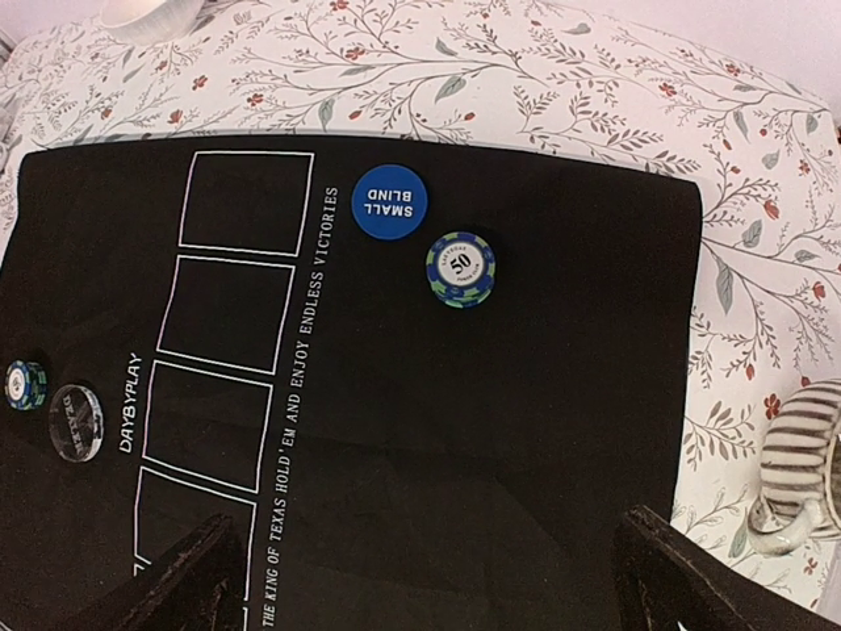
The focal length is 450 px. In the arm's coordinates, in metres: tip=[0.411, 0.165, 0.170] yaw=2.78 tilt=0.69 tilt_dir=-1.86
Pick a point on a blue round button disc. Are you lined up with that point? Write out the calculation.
Blue round button disc: pixel (389, 200)
Going straight down, the gripper lands at: (446, 470)
Gap right in the image: about -0.029 m
Gap up in the image: about 0.163 m
Image right, in the arm's axes = (cos(yaw), sin(yaw)) = (cos(2.78), sin(2.78)) = (-0.935, 0.354)
Image up, in the arm's axes = (-sin(yaw), cos(yaw)) = (-0.354, -0.935)
Move = gap right * image right + gap up * image up = -0.029 * (-0.935, 0.354) + 0.163 * (-0.354, -0.935) = (-0.031, -0.163) m
Target = tip + move = (0.411, 0.165) + (-0.031, -0.163) = (0.380, 0.002) m
Length of the move = sqrt((-0.031)^2 + (-0.163)^2) = 0.166 m
Lined up (within 0.02 m)? 0.166 >= 0.02, so no
